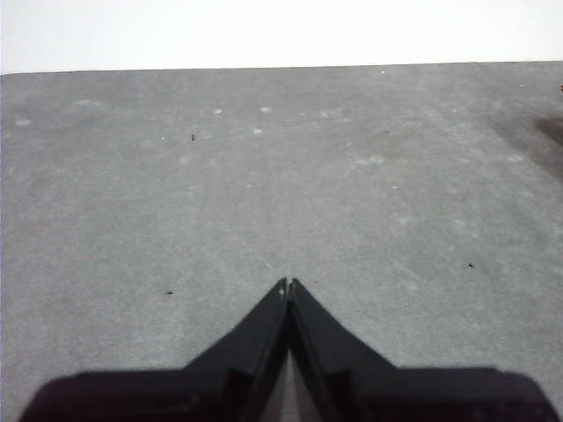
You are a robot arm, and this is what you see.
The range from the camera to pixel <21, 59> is 625 mm.
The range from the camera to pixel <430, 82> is 636 mm.
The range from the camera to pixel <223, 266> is 290 mm.
